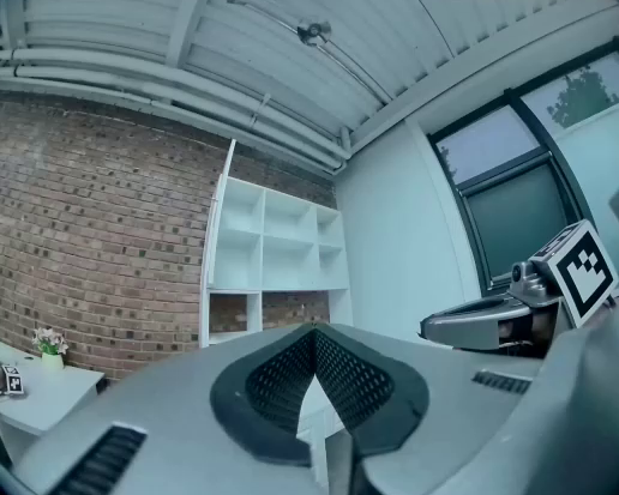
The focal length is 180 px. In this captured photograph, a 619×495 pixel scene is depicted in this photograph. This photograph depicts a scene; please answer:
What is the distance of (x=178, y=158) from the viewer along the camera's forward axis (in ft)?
3.569

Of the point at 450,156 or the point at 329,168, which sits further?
the point at 329,168

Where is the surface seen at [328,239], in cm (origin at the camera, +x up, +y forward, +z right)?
(7.2, 155.4, 16.1)

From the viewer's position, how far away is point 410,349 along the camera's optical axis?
63mm

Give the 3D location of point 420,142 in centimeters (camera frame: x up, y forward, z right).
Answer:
(90.1, 125.0, 95.8)

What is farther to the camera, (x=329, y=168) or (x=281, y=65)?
(x=329, y=168)

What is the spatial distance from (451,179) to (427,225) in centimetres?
58.6

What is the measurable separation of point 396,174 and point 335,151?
61.1 centimetres

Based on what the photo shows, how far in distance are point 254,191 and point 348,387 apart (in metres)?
1.216

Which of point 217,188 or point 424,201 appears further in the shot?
point 424,201

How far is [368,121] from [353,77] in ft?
1.683

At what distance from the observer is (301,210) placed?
4.731 feet

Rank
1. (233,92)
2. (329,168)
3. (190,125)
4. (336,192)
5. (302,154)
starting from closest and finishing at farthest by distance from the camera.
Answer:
(233,92) → (190,125) → (302,154) → (329,168) → (336,192)

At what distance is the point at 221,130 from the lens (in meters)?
1.299

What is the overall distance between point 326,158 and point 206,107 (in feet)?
3.811

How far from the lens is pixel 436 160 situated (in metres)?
1.149

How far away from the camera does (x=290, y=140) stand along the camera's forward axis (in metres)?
1.428

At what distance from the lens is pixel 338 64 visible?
1057 millimetres

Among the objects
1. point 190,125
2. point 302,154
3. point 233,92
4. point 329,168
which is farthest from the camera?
point 329,168

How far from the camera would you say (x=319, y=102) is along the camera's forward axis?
1.427 meters

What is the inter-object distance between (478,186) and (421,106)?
0.897 meters

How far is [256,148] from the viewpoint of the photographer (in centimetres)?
153.9

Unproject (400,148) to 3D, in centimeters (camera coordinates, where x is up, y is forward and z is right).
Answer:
(92.0, 142.0, 84.3)
